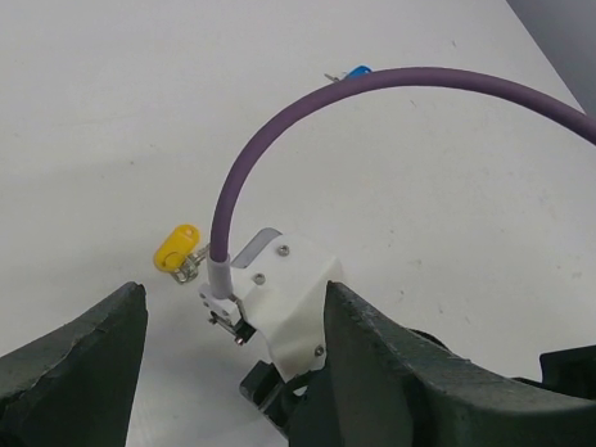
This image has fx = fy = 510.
(1) How far away is the yellow-capped key from the hand's fingertips in millimeters? Tell me briefly.
Solution: 272 mm.
